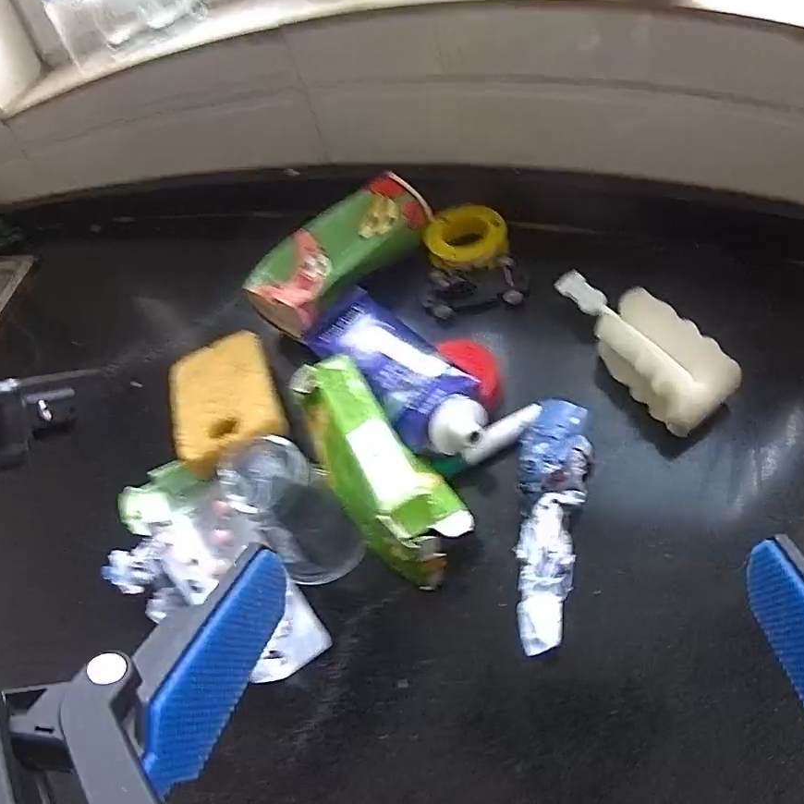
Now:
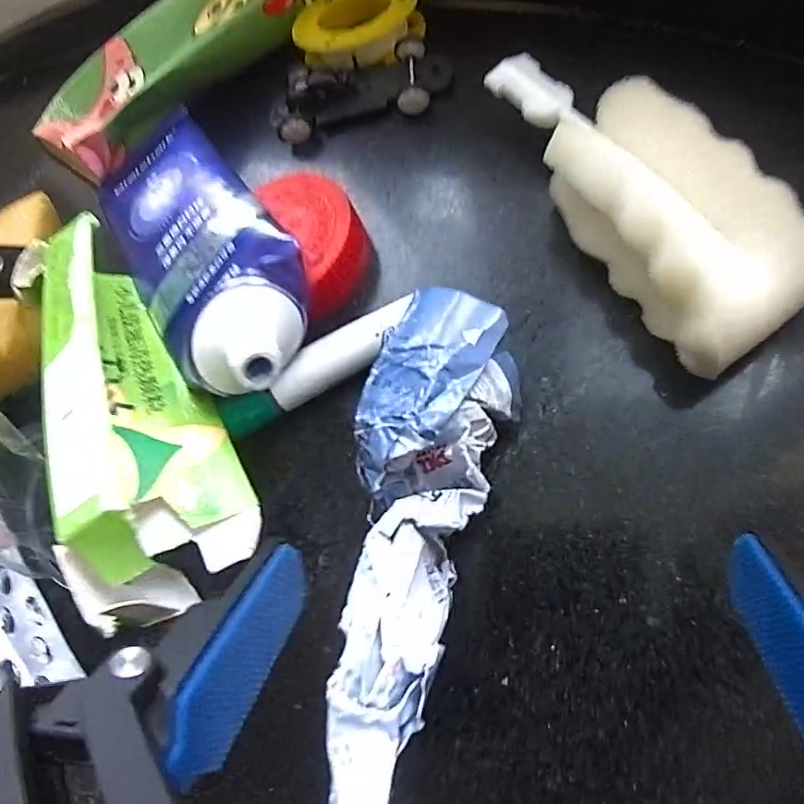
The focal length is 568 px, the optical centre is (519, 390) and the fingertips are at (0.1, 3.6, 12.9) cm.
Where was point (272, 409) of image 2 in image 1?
[462, 464]
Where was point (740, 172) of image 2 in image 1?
[691, 335]
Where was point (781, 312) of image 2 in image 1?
[715, 400]
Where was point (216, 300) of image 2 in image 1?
[443, 406]
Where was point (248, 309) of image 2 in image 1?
[458, 410]
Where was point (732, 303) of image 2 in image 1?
[691, 398]
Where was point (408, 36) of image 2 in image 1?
[502, 252]
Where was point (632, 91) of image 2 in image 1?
[634, 295]
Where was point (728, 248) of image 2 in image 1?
[687, 373]
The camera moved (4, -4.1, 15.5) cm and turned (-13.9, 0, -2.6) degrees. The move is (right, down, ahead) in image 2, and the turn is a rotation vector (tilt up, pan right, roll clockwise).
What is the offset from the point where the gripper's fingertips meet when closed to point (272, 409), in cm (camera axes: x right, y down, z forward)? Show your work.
Match in image 1: (462, 464)
Lens distortion: too large to triangulate
Depth by eye ≈ 15.2 cm
Right of the camera ≈ -7.1 cm
Down from the camera ≈ 0.6 cm
Offset = (right, down, depth) - fingertips = (-7.1, 0.6, 15.2) - (0.1, 3.6, 12.9) = (-7.2, -3.0, 2.3) cm
Between the fingers? no
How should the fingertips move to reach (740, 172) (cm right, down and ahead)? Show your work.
Match in image 1: (691, 335)
Lens distortion: too large to triangulate
Depth by eye ≈ 14.8 cm
Right of the camera ≈ 6.5 cm
Down from the camera ≈ -6.4 cm
Offset = (right, down, depth) - fingertips = (6.5, -6.4, 14.8) - (0.1, 3.6, 12.9) = (6.4, -10.0, 1.9) cm
Between the fingers? no
